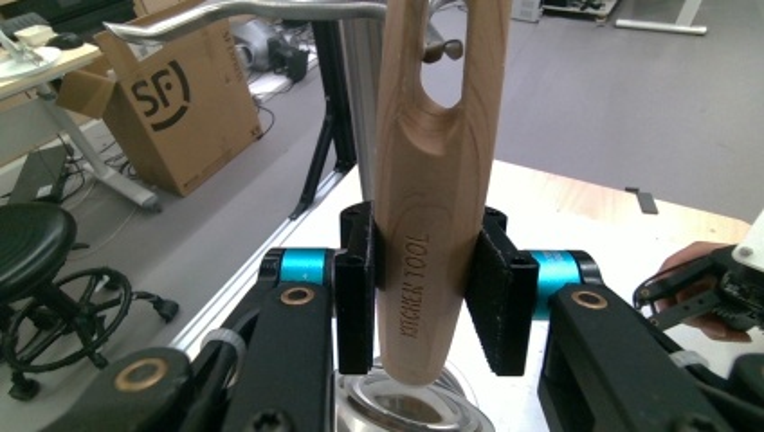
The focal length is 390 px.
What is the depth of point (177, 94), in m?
1.446
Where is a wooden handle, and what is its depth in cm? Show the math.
Position in the image: (436, 139)
Endpoints: (374, 185), (486, 194)
Apparent size = sqrt((486 - 374)^2 + (194 - 185)^2) = 112 px
Actual size ≈ 2.5 cm
Depth = focal length * actual size / apparent size = 390 * 2.5 / 112 = 8.7 cm
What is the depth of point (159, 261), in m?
1.377
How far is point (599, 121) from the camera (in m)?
1.776
